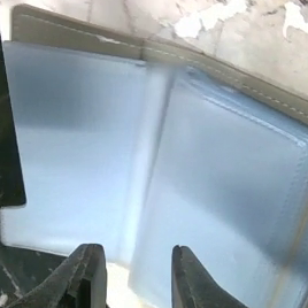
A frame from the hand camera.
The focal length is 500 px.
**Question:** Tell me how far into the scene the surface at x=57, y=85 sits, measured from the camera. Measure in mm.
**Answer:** Its depth is about 175 millimetres.

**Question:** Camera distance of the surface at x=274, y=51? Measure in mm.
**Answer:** Roughly 156 millimetres from the viewpoint.

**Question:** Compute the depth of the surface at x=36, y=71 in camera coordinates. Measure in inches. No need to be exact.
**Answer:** Estimated at 7 inches.

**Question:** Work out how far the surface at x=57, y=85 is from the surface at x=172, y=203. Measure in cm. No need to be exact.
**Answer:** 6 centimetres or so.

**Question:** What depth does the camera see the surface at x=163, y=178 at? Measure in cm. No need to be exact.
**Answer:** I'd estimate 19 centimetres.

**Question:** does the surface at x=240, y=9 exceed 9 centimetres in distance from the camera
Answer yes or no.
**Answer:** yes

